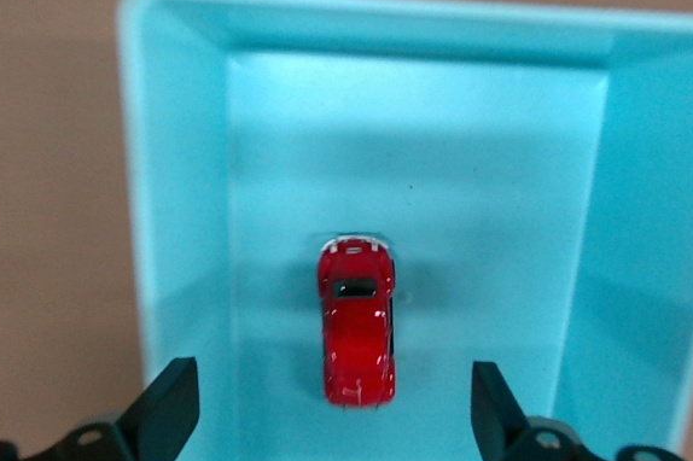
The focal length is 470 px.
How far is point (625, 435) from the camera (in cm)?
24.7
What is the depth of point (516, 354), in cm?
31.3
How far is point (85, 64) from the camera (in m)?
0.26
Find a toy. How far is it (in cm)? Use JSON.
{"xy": [356, 321], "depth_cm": 25.4}
